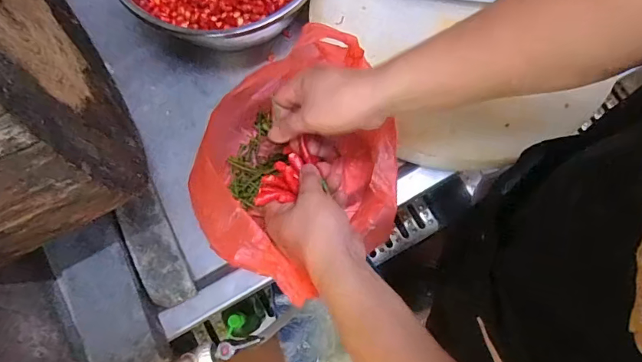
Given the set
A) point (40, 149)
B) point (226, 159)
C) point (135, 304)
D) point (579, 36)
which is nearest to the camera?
point (40, 149)

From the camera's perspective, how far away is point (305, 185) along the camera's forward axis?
0.429m

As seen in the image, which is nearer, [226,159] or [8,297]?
[8,297]

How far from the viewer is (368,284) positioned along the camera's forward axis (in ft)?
1.244

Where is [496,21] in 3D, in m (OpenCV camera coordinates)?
(0.139, -0.127, 0.363)

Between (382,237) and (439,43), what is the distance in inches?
7.91

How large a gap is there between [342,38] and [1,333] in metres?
0.427

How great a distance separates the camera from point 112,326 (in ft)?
1.646

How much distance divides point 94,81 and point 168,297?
0.261 metres

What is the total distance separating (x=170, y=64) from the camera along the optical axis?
0.624 metres

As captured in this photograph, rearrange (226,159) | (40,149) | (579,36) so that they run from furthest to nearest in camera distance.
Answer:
(226,159), (579,36), (40,149)

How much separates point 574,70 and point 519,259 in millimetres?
166

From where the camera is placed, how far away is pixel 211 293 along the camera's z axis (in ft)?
1.779

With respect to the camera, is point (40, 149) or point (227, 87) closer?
point (40, 149)

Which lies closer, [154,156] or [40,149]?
[40,149]

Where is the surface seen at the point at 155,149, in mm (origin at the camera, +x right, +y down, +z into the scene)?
(-218, -42, 599)

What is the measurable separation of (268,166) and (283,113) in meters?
0.113

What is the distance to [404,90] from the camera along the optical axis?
40.6 centimetres

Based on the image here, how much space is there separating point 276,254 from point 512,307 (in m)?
0.210

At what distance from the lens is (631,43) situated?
12.90 inches

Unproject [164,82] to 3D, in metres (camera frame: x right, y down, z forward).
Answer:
(-0.213, -0.134, 0.619)

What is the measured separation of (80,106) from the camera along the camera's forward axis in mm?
426

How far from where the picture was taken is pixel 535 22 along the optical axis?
0.350 meters
